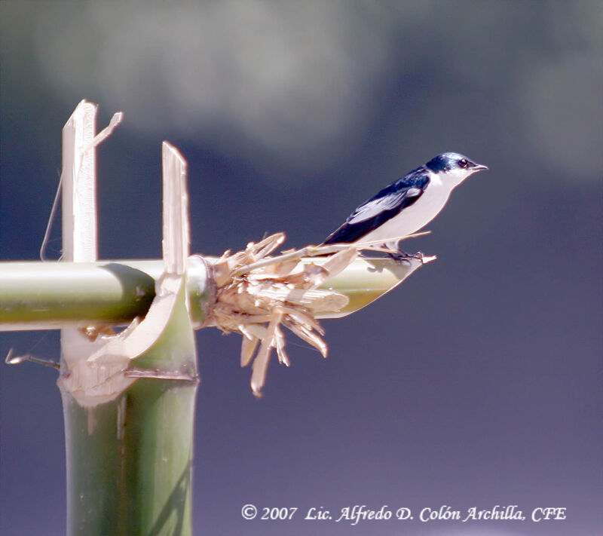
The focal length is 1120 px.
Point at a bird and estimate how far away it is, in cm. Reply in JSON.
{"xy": [405, 203], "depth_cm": 76.2}
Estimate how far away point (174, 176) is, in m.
0.50
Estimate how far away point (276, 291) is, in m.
0.52
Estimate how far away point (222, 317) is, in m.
0.52
